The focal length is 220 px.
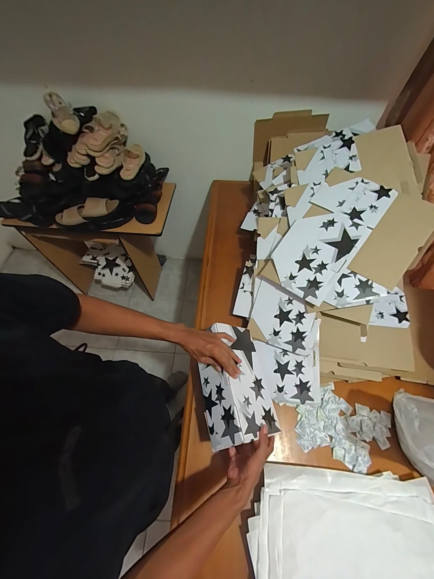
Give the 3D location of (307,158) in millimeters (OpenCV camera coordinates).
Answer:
(306, -444, 750)

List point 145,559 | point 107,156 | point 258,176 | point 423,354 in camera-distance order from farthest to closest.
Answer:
point 258,176 → point 107,156 → point 423,354 → point 145,559

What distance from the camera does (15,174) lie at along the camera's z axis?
1041mm

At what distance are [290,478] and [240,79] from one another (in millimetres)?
1293

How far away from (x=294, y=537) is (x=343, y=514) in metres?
0.129

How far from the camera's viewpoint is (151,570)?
1.089ft

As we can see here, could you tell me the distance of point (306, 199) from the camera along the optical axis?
2.344 ft

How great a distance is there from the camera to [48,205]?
990 millimetres

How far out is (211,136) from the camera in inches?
40.40

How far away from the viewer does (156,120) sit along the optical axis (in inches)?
37.33

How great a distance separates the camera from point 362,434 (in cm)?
61.5

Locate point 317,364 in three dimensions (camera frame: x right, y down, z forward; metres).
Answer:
(0.300, 0.222, 0.658)

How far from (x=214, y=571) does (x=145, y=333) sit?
56.3cm

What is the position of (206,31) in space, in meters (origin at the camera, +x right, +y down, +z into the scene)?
(-0.030, -0.758, 0.652)

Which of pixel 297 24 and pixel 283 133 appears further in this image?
pixel 283 133

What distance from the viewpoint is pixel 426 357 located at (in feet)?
2.336

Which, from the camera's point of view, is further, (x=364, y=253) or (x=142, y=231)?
(x=142, y=231)

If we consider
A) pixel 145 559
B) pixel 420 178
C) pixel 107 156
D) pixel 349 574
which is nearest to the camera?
pixel 145 559

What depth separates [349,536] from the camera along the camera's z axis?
1.667 ft

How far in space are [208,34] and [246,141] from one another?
430 mm

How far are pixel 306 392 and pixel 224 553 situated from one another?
419 millimetres

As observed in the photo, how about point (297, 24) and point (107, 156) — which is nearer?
point (297, 24)

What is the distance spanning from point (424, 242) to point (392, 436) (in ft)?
1.763
